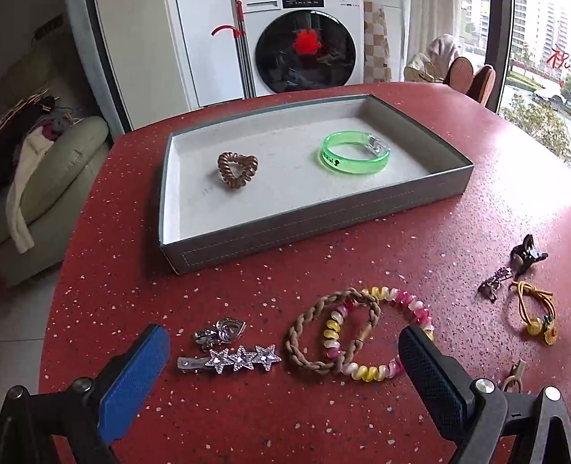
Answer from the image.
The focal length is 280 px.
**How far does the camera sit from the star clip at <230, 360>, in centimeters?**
15.0 cm

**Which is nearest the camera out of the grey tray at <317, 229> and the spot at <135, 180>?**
the grey tray at <317, 229>

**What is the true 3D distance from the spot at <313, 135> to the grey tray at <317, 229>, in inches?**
7.0 in

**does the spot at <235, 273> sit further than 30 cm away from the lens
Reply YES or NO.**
NO

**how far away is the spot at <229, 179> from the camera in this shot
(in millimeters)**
268 mm

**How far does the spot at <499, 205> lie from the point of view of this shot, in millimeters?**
235 mm

